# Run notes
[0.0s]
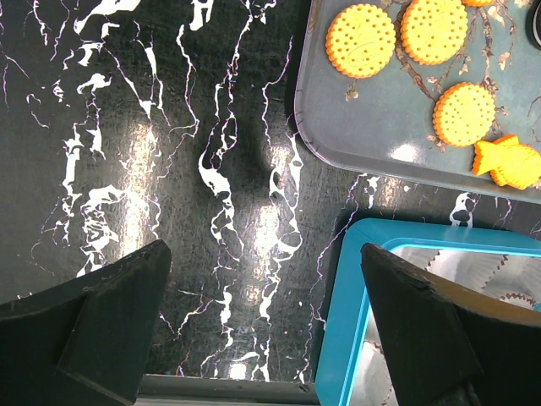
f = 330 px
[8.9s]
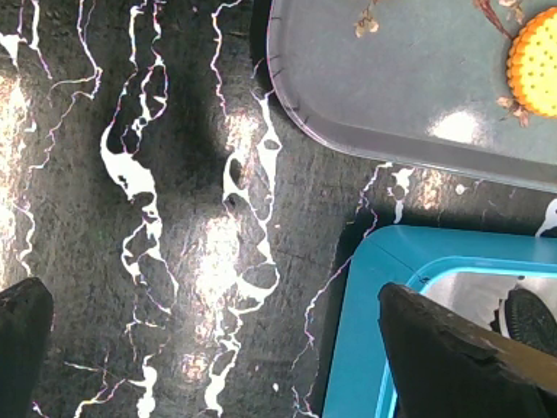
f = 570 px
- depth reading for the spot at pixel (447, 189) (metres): 0.280
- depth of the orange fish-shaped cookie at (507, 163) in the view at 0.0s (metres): 0.262
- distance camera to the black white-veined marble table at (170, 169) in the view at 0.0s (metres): 0.241
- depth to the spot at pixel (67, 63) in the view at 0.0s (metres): 0.214
